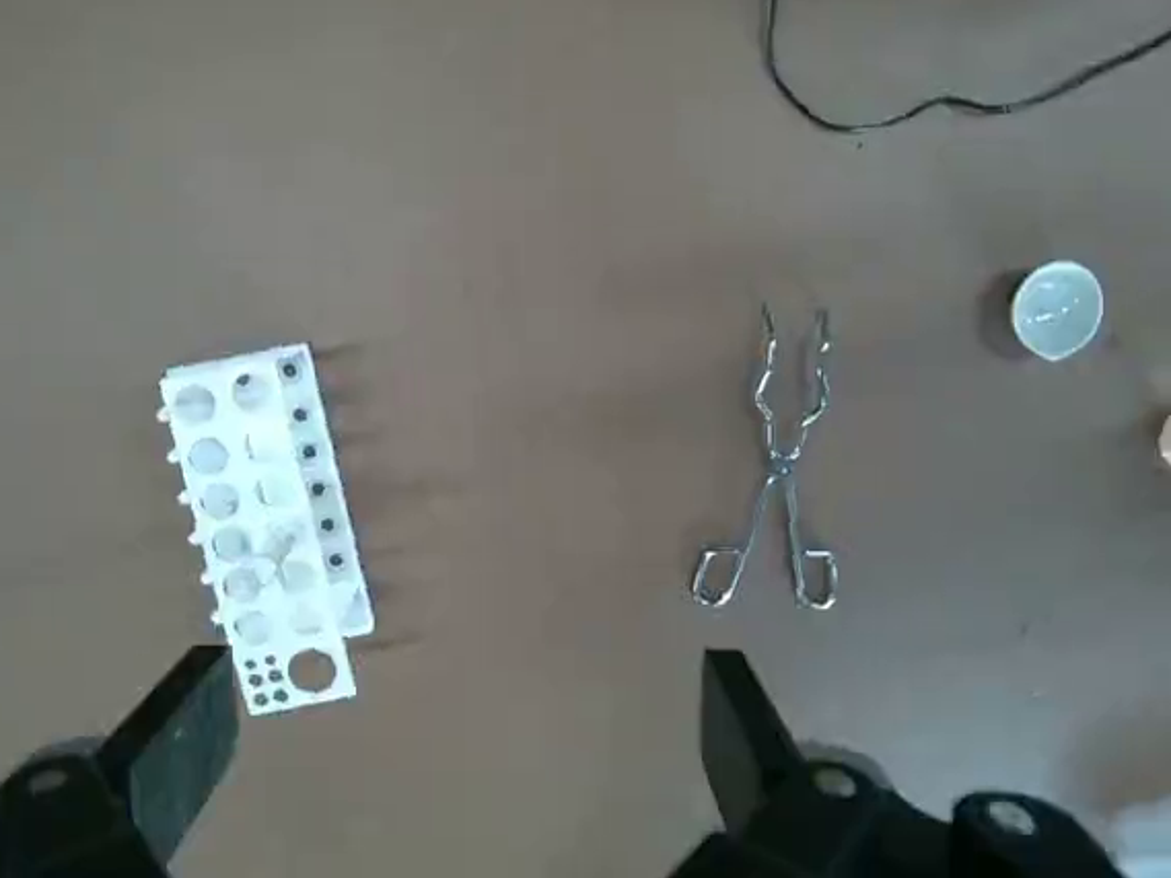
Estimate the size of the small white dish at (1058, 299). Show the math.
Physical span ≈ 6.8 cm
Edge pixels: (1023, 344), (1093, 274)
Apparent span = √((1093 - 1023)² + (344 - 274)²) = 99 px
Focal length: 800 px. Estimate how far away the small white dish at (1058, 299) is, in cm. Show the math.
Depth = focal length · physical span / apparent span = 800 · 6.8 / 99 = 54.9 cm
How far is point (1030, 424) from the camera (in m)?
0.59
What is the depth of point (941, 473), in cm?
59.9
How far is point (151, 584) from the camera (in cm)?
59.1
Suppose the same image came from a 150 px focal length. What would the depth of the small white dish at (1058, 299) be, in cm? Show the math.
Depth = focal length · physical span / apparent span = 150 · 6.8 / 99 = 10.3 cm
